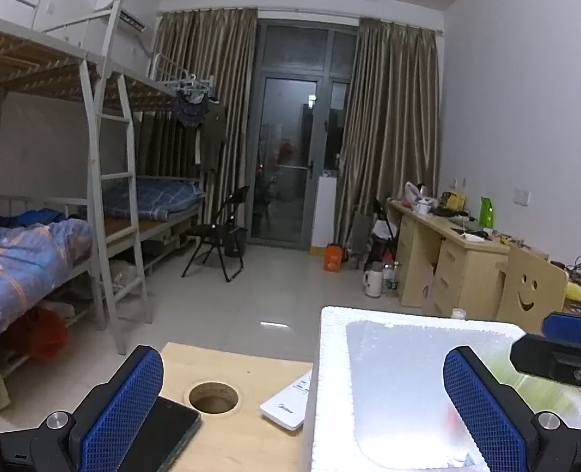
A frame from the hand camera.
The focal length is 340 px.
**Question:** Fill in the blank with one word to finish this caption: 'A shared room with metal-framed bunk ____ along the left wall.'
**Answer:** Beds

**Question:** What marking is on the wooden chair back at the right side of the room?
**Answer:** A smiley face

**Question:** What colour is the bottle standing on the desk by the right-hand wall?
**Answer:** Green

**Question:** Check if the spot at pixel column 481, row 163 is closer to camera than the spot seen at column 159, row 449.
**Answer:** No

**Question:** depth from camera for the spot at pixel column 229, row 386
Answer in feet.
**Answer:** 1.2

